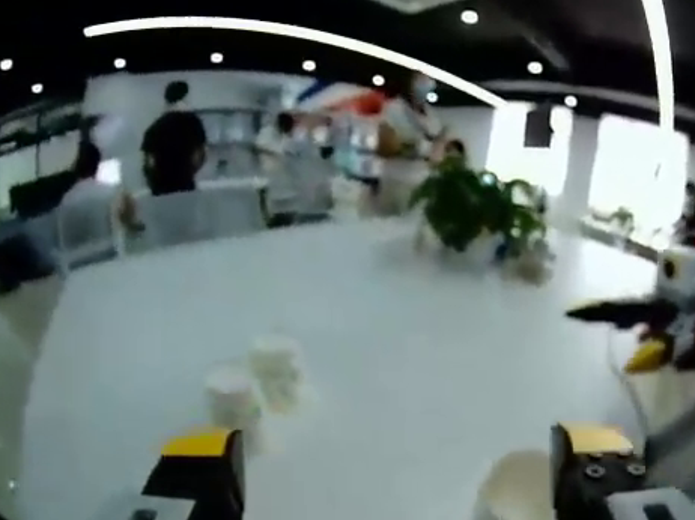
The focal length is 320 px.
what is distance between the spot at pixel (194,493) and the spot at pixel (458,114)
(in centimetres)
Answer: 695.7 centimetres
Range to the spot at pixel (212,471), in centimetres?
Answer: 7.5 centimetres
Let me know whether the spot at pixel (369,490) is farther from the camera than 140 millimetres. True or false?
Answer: true
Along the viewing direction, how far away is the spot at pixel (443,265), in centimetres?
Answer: 87.7 centimetres
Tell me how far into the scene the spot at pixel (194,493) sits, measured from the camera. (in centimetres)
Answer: 6.1 centimetres
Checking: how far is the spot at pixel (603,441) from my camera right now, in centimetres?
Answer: 6.4 centimetres
